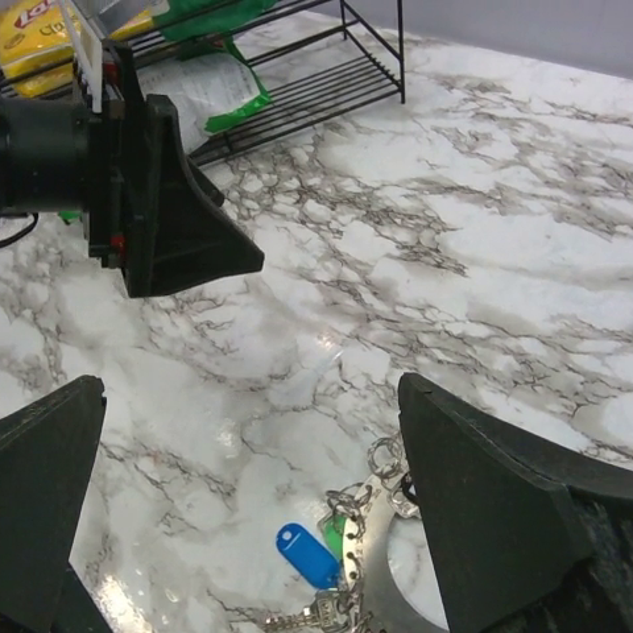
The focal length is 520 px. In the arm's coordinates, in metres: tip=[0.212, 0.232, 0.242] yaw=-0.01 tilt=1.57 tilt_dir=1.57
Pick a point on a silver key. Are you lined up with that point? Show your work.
Silver key: pixel (322, 609)
Going straight down, the gripper lands at: (336, 581)
Offset right in the picture ~ -0.011 m
Offset up in the picture ~ -0.014 m
Picture right, in the arm's axes = (cos(yaw), sin(yaw)) = (cos(-0.01), sin(-0.01)) = (1.000, -0.010)
Picture up, in the arm's axes = (-sin(yaw), cos(yaw)) = (0.010, 1.000)
Move = offset right * picture right + offset up * picture up = -0.011 * (1.000, -0.010) + (-0.014) * (0.010, 1.000) = (-0.011, -0.014) m
New position = tip + move = (0.212, 0.232) + (-0.011, -0.014) = (0.201, 0.218) m
Length of the move = sqrt((-0.011)**2 + (-0.014)**2) = 0.018 m
Lined up (within 0.02 m)? 0.018 < 0.02, so yes
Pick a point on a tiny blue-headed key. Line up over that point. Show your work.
Tiny blue-headed key: pixel (298, 546)
Going straight down, the gripper lands at: (336, 581)
Offset right in the picture ~ -0.023 m
Offset up in the picture ~ 0.022 m
Picture right, in the arm's axes = (cos(yaw), sin(yaw)) = (cos(-0.01), sin(-0.01)) = (1.000, -0.010)
Picture up, in the arm's axes = (-sin(yaw), cos(yaw)) = (0.010, 1.000)
Move = offset right * picture right + offset up * picture up = -0.023 * (1.000, -0.010) + 0.022 * (0.010, 1.000) = (-0.023, 0.022) m
New position = tip + move = (0.212, 0.232) + (-0.023, 0.022) = (0.189, 0.254) m
Length of the move = sqrt((-0.023)**2 + 0.022**2) = 0.032 m
Lined up already (within 0.02 m)? 0.032 >= 0.02, so no
